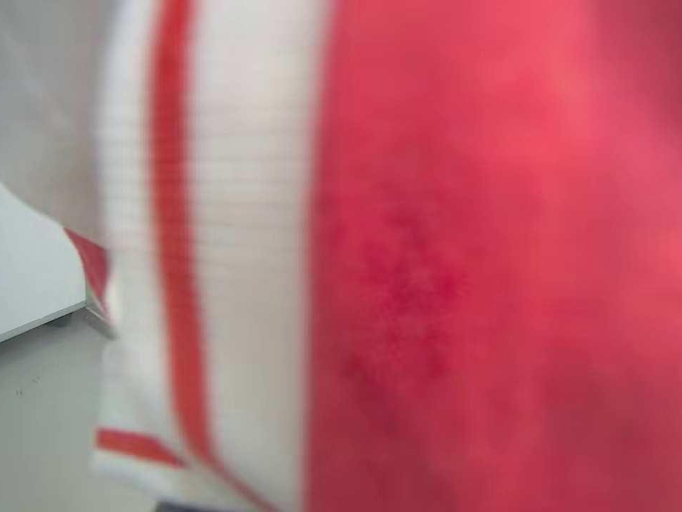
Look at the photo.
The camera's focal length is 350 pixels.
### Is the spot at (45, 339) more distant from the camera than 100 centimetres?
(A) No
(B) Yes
A

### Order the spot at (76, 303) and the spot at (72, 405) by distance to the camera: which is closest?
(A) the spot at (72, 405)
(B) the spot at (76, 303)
A

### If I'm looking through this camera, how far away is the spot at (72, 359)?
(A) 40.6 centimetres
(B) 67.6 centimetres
B

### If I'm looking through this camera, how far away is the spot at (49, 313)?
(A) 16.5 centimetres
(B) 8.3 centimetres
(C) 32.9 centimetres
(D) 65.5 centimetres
D

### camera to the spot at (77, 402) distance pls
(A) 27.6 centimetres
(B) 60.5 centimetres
B

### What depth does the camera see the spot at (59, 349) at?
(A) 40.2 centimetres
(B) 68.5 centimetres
B

